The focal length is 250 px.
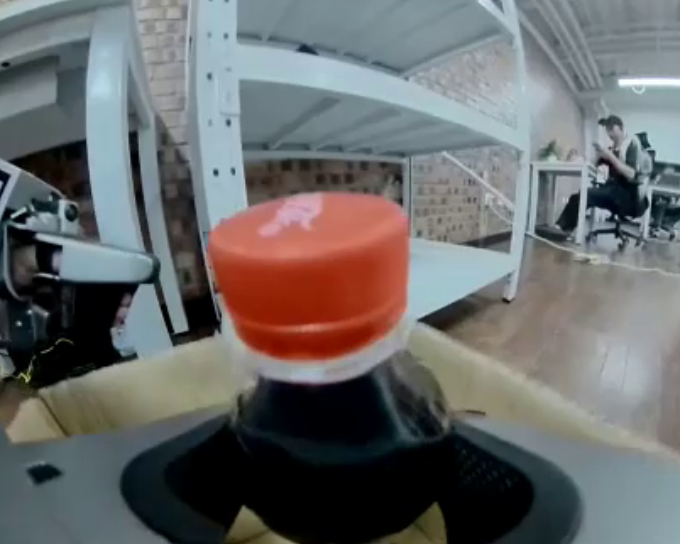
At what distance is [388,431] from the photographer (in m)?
0.07

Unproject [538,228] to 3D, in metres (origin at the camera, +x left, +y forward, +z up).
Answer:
(-2.002, 2.183, 0.448)

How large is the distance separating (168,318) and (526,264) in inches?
71.89

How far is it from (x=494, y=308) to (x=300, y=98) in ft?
2.95

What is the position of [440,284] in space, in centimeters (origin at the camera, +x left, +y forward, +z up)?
(-26.2, 63.7, -3.2)

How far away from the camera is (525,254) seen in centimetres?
155.7

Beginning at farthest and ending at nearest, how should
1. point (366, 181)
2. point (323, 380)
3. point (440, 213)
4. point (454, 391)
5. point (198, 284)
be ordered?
point (440, 213), point (366, 181), point (198, 284), point (454, 391), point (323, 380)

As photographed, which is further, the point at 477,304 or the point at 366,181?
the point at 366,181

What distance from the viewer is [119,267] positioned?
153mm

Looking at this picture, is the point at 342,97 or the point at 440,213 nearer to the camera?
the point at 342,97

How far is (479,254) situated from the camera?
35.25 inches

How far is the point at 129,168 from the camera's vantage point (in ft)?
0.95

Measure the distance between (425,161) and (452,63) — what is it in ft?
2.42

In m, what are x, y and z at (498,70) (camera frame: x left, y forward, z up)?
(-1.249, 1.536, 1.621)

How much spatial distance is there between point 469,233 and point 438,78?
1.03 m

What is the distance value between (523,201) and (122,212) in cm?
108.0

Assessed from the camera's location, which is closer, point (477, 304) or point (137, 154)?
point (137, 154)

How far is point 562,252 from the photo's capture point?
1563 mm

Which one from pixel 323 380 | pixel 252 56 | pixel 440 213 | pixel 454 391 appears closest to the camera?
pixel 323 380

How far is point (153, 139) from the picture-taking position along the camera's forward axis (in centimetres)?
64.3

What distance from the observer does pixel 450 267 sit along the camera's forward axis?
2.498 feet

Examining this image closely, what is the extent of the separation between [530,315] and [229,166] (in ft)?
3.25

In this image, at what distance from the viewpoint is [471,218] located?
5.454 feet
